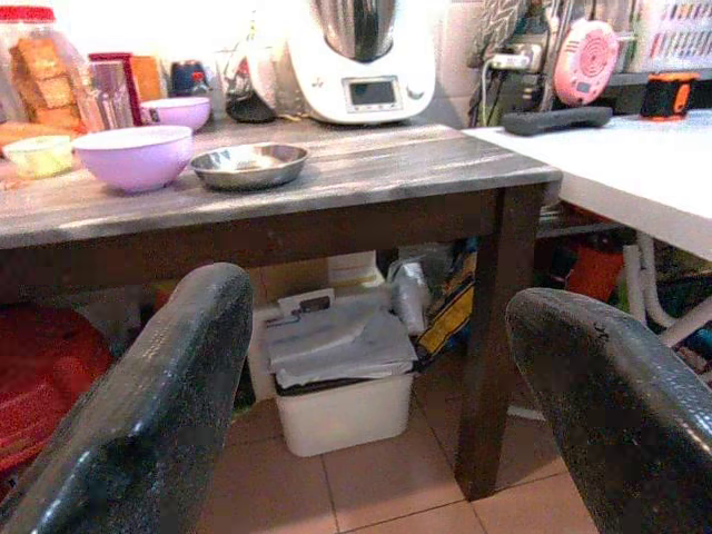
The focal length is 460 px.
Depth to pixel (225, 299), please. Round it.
The depth of pixel (225, 299) is 9 centimeters.
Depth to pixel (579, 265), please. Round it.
The depth of pixel (579, 265) is 100 centimeters.
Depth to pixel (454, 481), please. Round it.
The depth of pixel (454, 481) is 100 centimeters.
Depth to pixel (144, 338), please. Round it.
The depth of pixel (144, 338) is 7 centimeters.
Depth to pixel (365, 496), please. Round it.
The depth of pixel (365, 496) is 97 centimeters.
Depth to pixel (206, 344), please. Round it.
The depth of pixel (206, 344) is 7 centimeters.
